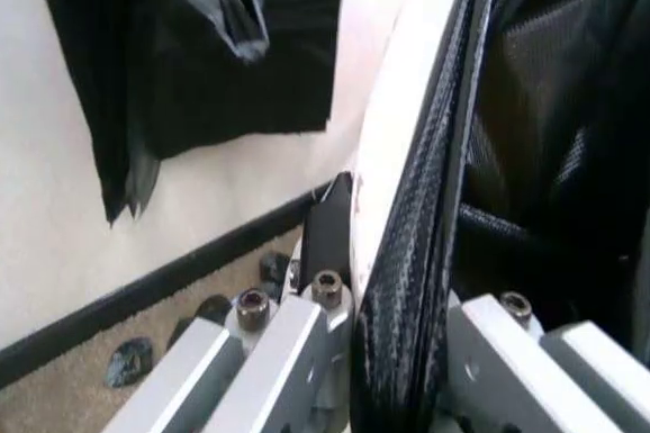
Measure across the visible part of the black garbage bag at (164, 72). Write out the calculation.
Real size: about 27.6 cm
Opposite edges: (70, 72), (333, 72)
Size in pixels = 333 - 70 = 263 px
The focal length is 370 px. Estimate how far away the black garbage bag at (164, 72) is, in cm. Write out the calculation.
Distance from the camera = focal length * real size / size in pixels = 370 * 27.6 / 263 = 38.8 cm
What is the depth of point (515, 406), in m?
0.067
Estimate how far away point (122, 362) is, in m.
0.522
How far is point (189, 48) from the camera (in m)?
0.375
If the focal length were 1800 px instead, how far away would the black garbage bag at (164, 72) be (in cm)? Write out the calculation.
Distance from the camera = focal length * real size / size in pixels = 1800 * 27.6 / 263 = 188.9 cm
